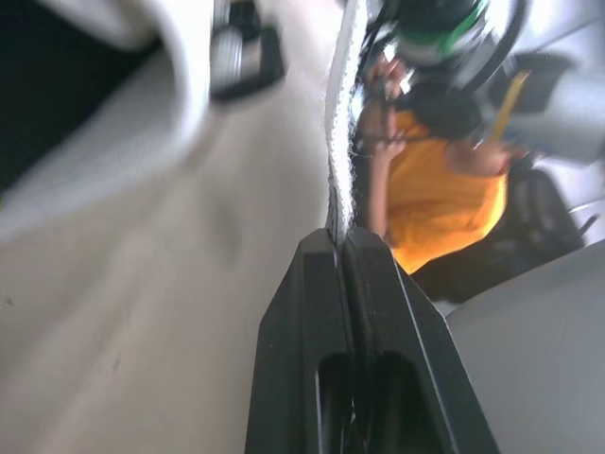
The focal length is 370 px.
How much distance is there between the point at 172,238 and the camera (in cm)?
12.7

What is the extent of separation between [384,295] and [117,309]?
7.5 cm

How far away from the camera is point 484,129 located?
0.282m

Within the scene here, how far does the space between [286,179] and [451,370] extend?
0.170 meters

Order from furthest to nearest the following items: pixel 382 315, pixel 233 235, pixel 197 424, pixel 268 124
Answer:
pixel 268 124 > pixel 233 235 > pixel 197 424 > pixel 382 315

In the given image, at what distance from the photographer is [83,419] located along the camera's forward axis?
85 mm

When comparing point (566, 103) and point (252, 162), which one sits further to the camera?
point (566, 103)

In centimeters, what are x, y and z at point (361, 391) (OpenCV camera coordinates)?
(0.9, 2.7, 6.1)

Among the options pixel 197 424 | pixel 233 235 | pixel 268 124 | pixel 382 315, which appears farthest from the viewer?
pixel 268 124

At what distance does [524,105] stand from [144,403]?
295 millimetres

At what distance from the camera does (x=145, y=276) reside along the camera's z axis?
11.2cm

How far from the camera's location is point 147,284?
112mm

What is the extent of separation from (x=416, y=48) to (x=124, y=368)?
264mm

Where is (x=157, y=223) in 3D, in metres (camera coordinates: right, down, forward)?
(-0.049, -0.001, 0.124)

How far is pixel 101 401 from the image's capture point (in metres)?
0.089

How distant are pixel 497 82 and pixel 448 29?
5.4cm

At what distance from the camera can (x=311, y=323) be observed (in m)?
0.061

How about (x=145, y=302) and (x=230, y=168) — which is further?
(x=230, y=168)

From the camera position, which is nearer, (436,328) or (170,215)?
(436,328)

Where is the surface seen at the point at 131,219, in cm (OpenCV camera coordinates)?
(-5.4, -0.2, 11.5)

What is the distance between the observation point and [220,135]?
17.5 cm

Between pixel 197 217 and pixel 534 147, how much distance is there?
263mm

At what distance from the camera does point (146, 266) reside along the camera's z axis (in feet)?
0.374
